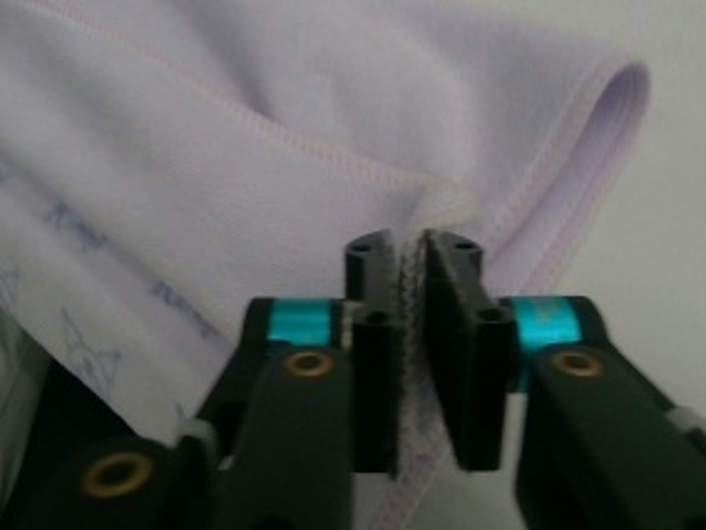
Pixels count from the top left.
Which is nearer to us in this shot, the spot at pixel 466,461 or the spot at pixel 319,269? The spot at pixel 466,461
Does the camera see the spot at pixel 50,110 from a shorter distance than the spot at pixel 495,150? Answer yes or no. No
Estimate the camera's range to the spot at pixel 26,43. 0.175 m
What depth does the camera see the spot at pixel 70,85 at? 0.165 m
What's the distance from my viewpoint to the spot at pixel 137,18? 0.179 m
